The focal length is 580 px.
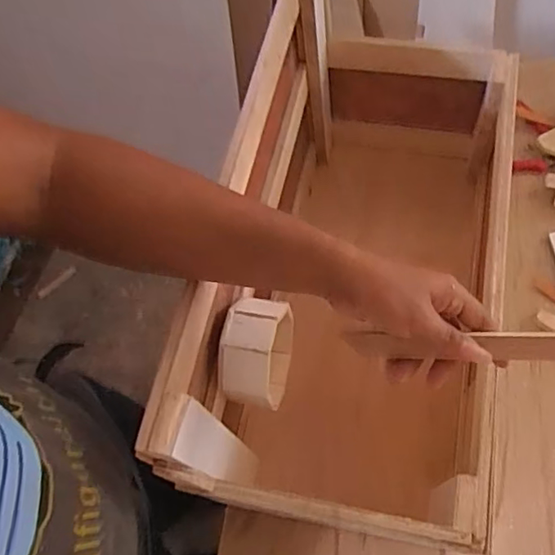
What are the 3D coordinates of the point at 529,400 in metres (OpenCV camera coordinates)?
(0.337, 0.164, 0.734)

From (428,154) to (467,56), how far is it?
0.171m

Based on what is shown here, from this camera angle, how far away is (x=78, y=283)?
5.499ft

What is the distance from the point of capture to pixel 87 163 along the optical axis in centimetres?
42.8

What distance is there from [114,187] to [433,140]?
1.949 feet

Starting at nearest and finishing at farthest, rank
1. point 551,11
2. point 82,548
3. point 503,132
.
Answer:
point 82,548
point 503,132
point 551,11

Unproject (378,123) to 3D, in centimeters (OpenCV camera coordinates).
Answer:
(16.0, -24.2, 88.8)

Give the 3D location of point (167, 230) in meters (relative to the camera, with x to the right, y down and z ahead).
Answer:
(-0.081, -0.035, 0.450)

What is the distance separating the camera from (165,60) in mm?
1558

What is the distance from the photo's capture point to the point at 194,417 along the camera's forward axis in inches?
19.17

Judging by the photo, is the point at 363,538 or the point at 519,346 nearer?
the point at 519,346

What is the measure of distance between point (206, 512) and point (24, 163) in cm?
104.6

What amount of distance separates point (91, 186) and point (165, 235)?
0.202 ft

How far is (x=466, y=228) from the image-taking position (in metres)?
0.900

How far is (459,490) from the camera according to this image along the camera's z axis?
1.706 feet

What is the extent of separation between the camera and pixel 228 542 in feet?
2.376

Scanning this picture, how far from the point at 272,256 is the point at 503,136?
382mm

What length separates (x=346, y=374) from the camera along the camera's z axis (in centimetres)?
77.8

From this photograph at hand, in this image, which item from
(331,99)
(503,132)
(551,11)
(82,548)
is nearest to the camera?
(82,548)

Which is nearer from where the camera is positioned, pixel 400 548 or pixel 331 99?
pixel 400 548

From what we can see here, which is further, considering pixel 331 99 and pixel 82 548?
pixel 331 99

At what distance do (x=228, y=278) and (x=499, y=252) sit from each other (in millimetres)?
313

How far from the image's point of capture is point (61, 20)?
60.08 inches
